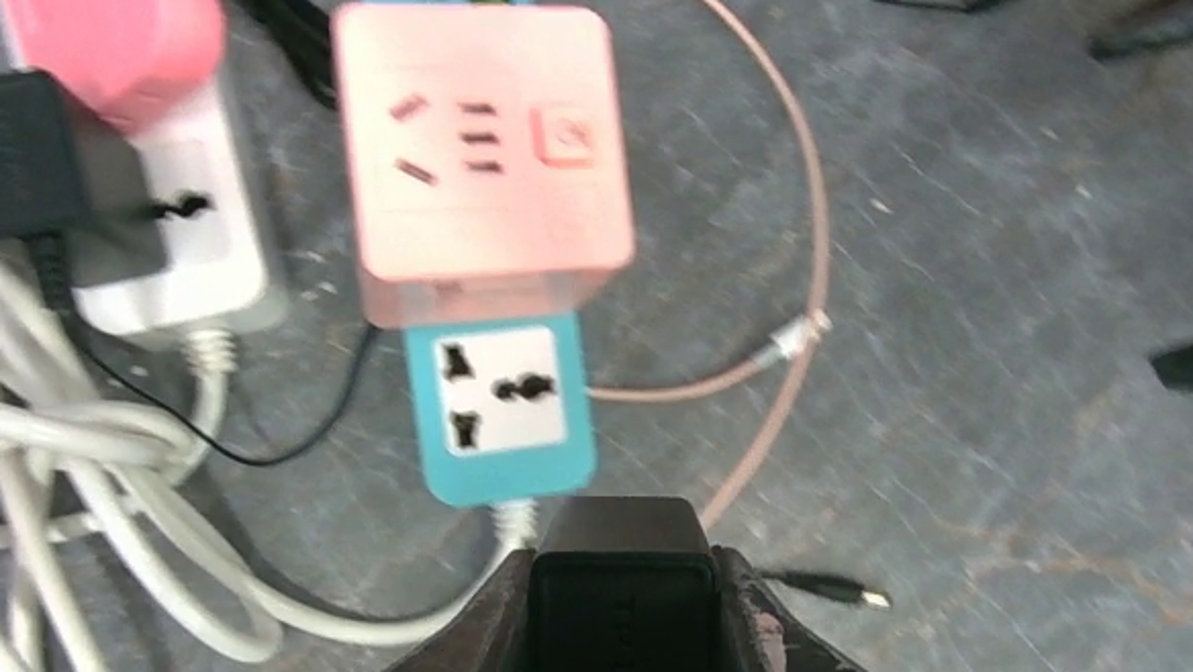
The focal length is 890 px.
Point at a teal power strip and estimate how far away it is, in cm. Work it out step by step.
Pixel: (481, 474)
Opposite edges: (415, 420), (587, 396)
Size in pixels = √((587 - 415)² + (420 - 396)²) = 174 px
True size ≈ 4.9 cm
Distance from the camera = focal length × true size / size in pixels = 890 × 4.9 / 174 = 25.1 cm
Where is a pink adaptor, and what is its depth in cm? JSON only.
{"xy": [115, 25], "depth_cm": 20.4}
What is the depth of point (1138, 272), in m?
0.323
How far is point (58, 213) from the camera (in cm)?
18.8
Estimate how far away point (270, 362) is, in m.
0.271
